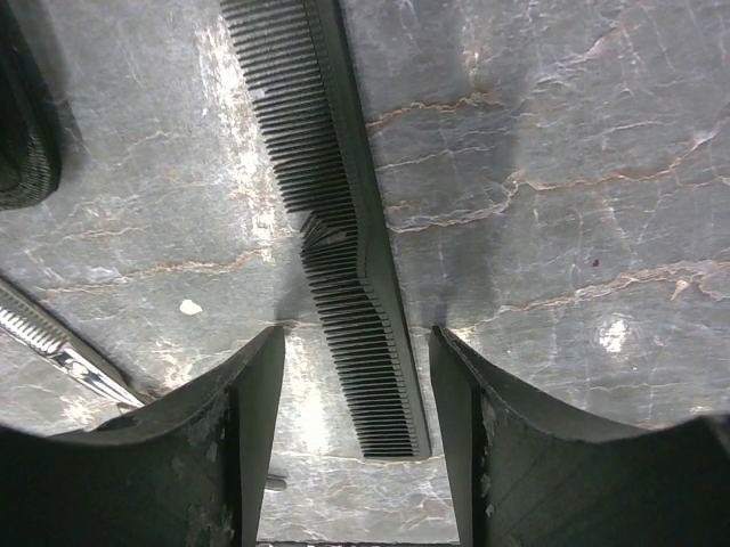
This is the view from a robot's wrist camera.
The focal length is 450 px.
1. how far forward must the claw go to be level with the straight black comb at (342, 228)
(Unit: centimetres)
1.5cm
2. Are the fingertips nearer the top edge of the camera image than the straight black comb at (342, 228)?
no
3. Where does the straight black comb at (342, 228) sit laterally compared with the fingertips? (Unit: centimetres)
left: 0.4cm
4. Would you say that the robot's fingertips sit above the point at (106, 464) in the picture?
yes
